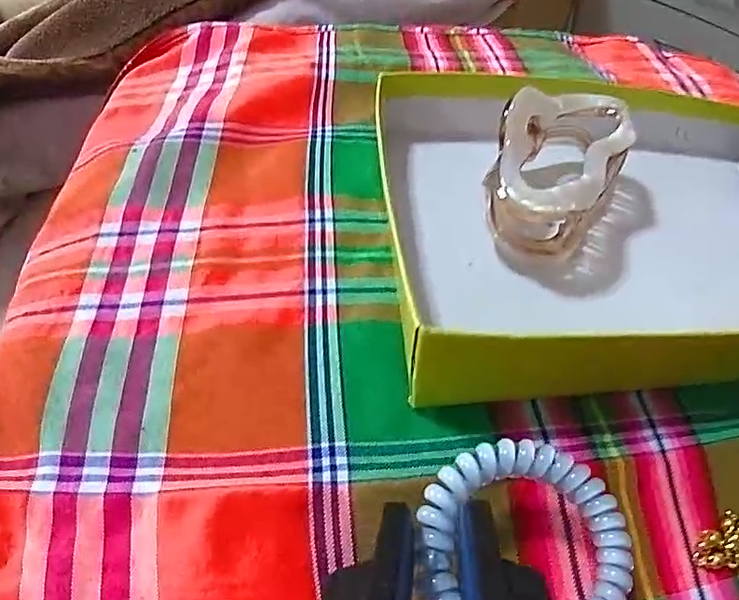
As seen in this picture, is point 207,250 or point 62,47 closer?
point 207,250

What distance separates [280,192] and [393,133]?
6.2 centimetres

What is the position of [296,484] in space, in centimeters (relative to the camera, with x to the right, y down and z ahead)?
(-2.0, 4.8, 14.6)

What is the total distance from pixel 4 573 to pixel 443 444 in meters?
0.134

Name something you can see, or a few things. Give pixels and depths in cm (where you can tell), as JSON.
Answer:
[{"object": "yellow-green box", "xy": [685, 355], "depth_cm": 15.3}, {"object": "pale blue spiral hair tie", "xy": [592, 504]}]

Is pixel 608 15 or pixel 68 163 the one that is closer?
pixel 68 163

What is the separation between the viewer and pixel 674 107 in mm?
252

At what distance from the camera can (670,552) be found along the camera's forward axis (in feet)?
0.437

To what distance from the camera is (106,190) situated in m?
0.230

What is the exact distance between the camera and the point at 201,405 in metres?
0.163

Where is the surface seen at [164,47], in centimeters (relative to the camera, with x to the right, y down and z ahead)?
(-13.3, -16.3, 32.6)

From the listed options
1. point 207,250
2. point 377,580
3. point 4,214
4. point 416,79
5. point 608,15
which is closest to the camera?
point 377,580

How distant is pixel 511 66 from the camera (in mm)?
307

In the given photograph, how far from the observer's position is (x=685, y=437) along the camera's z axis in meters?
0.156

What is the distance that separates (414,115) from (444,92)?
0.018m

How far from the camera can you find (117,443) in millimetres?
153

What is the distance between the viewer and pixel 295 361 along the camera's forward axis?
0.573 feet

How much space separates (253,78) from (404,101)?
92 millimetres
